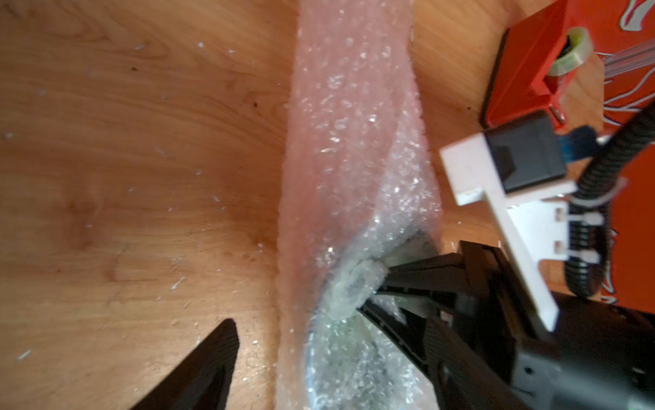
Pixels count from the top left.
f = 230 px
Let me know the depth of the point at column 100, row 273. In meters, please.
Maybe 0.128 m.
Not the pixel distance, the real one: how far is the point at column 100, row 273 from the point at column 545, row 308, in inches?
Somewhere around 8.9 in.
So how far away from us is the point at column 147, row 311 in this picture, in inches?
It's about 5.4 in away.
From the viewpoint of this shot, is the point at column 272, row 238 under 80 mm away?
No
